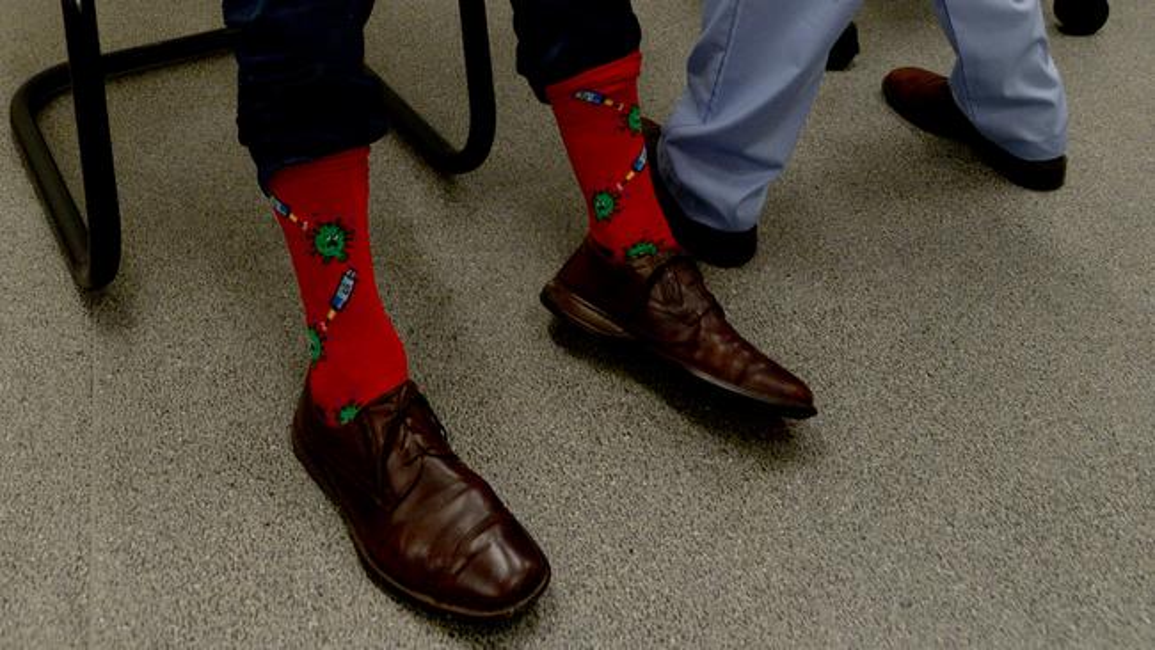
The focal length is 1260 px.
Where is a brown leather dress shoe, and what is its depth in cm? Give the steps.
Position in the image: (670, 324)
Edge pixels: (564, 267), (816, 412)
Size in pixels = √((816 - 564)² + (412 - 267)²) = 291 px
Real size ≈ 26.6 cm
Distance = focal length · real size / size in pixels = 1260 · 26.6 / 291 = 115.2 cm
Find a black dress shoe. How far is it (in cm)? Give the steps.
Position in the image: (956, 125)
Edge pixels: (887, 77), (1056, 189)
Size in pixels = √((1056 - 887)² + (189 - 77)²) = 203 px
Real size ≈ 24.9 cm
Distance = focal length · real size / size in pixels = 1260 · 24.9 / 203 = 154.6 cm
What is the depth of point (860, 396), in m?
1.182
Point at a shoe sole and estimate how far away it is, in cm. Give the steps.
Position in the image: (615, 331)
Edge pixels: (541, 295), (811, 416)
Size in pixels = √((811 - 541)² + (416 - 295)²) = 296 px
Real size ≈ 28.0 cm
Distance = focal length · real size / size in pixels = 1260 · 28.0 / 296 = 119.2 cm
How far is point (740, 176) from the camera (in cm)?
129.4
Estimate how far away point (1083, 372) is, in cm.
121.1
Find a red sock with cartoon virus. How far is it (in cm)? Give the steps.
Position in the image: (338, 283)
Edge pixels: (320, 158), (356, 414)
Size in pixels = √((356 - 320)² + (414 - 158)²) = 259 px
Real size ≈ 20.7 cm
Distance = focal length · real size / size in pixels = 1260 · 20.7 / 259 = 100.7 cm
